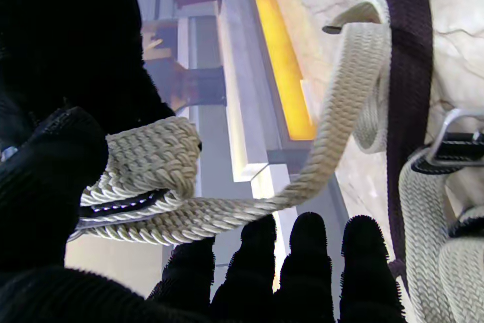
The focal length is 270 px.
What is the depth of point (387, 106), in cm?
22.4
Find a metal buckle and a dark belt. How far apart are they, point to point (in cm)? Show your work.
Metal buckle: pixel (475, 136), depth: about 15.8 cm
Dark belt: pixel (406, 91), depth: about 21.5 cm
Offset in the image plane: about 4.0 cm
Depth offset = 21.5 - 15.8 = 5.7 cm
Distance = sqrt(offset in the image plane^2 + depth offset^2) = sqrt(4.0^2 + 5.7^2) = 7.0 cm
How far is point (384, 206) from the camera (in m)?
0.33
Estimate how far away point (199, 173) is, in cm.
48.3
